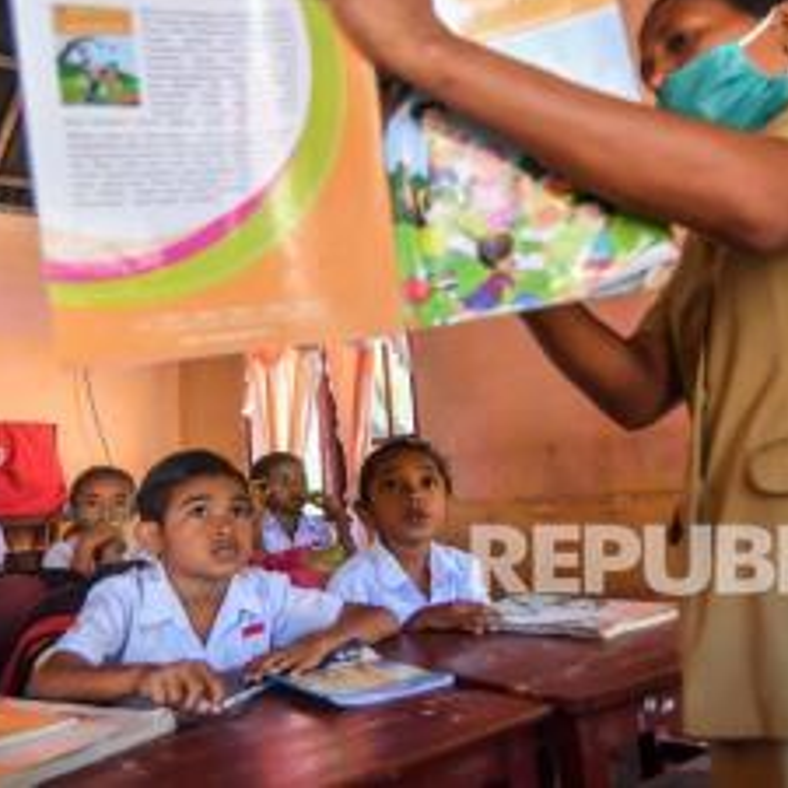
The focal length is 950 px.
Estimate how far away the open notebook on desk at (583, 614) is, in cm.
202.1
